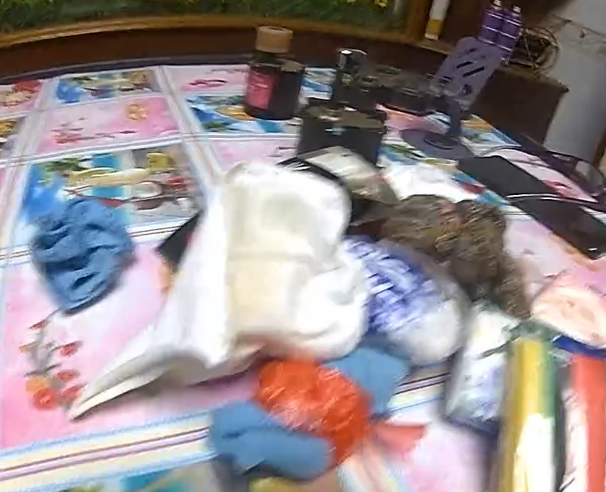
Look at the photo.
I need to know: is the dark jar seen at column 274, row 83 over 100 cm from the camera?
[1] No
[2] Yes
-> [1]
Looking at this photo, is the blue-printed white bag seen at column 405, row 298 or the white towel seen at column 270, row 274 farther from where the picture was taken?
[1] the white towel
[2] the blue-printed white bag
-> [2]
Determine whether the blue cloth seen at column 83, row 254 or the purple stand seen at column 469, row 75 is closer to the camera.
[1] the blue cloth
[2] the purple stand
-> [1]
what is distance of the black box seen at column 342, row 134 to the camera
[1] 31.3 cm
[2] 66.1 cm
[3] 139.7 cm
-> [1]
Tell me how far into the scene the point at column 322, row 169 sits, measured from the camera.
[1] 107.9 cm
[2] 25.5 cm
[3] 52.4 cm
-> [2]
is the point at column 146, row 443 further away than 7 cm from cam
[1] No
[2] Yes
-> [2]
